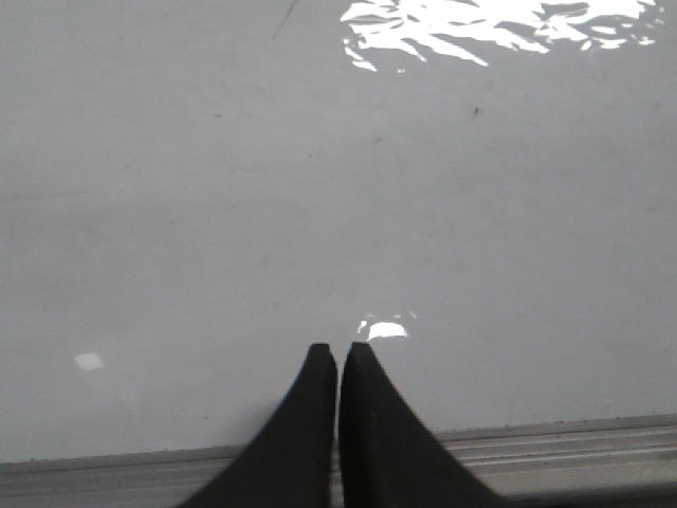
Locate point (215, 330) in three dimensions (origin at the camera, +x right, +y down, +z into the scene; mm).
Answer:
(-34, 27, 144)

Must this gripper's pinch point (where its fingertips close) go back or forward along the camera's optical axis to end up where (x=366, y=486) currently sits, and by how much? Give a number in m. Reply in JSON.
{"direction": "back", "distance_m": 0.047}

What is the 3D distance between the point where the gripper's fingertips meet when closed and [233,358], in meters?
0.040

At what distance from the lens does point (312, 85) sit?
0.152m

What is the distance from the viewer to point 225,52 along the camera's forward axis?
0.155m

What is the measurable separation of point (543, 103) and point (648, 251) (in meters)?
0.051

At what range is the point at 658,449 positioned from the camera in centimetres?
14.2

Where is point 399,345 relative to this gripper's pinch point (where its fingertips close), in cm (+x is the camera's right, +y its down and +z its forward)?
(1.7, -0.2, 2.8)

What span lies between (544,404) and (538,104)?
0.084 m

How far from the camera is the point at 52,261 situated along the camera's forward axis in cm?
14.7

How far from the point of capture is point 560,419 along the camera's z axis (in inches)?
5.60

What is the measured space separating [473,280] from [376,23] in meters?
0.081

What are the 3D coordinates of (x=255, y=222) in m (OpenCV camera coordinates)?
(-0.024, -0.003, 0.148)

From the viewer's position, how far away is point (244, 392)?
0.468ft

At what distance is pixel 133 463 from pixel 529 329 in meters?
0.113

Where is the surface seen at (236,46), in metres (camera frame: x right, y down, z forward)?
(-0.030, -0.055, 0.155)

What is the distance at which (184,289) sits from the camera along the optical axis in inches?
5.74

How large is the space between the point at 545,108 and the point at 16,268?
155 mm

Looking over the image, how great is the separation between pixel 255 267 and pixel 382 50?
73mm

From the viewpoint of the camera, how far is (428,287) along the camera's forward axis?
145mm

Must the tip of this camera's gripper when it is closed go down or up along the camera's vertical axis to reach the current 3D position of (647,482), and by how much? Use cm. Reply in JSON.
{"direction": "down", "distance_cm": 3.4}

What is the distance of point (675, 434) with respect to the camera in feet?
0.465
